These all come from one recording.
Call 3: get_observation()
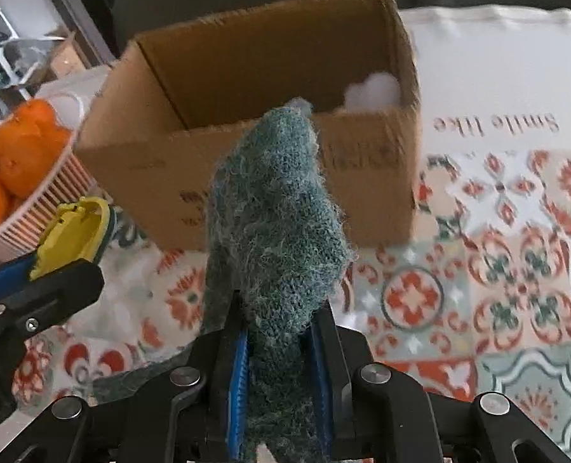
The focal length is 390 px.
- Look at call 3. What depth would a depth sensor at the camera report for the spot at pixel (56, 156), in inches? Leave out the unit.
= 14.6
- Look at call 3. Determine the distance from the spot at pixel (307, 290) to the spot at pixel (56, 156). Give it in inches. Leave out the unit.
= 15.2
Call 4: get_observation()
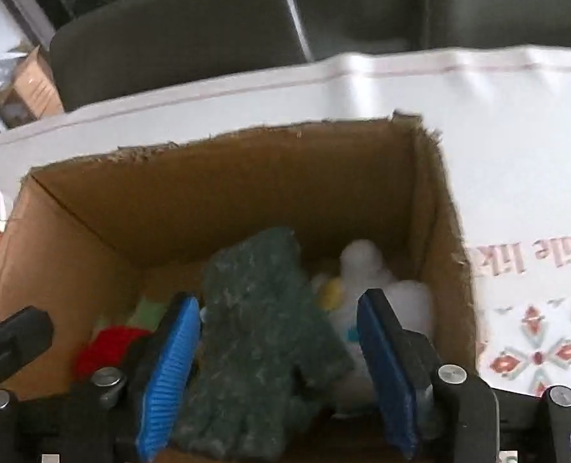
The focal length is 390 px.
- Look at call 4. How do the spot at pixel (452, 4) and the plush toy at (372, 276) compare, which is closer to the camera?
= plush toy at (372, 276)
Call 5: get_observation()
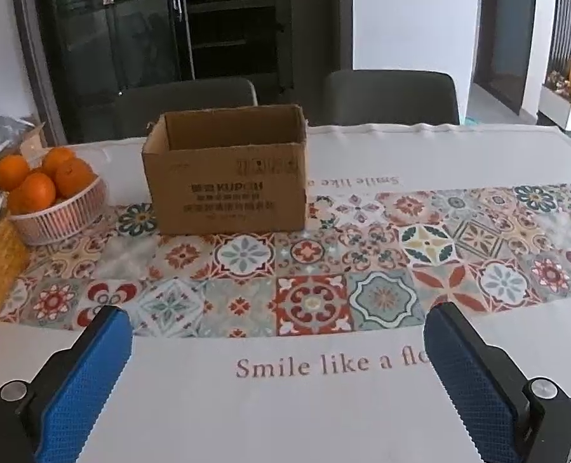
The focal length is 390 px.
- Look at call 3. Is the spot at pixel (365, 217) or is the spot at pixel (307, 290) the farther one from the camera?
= spot at pixel (365, 217)
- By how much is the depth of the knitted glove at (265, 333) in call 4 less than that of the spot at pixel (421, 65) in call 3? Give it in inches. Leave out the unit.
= 9.3
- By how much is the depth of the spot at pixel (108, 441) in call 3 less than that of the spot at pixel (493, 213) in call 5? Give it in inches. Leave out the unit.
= 21.7
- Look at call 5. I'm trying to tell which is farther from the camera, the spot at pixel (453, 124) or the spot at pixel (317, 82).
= spot at pixel (317, 82)
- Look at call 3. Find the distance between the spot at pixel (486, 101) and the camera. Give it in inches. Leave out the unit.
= 14.6
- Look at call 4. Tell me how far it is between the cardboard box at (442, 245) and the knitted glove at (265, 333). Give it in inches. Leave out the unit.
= 3.7
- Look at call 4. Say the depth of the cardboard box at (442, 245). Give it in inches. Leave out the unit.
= 5.9
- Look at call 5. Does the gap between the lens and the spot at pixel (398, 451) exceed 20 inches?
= Nope.
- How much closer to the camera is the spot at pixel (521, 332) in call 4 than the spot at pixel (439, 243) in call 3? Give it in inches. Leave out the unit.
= 2.7
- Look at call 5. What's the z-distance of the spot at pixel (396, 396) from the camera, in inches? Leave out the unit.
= 15.0
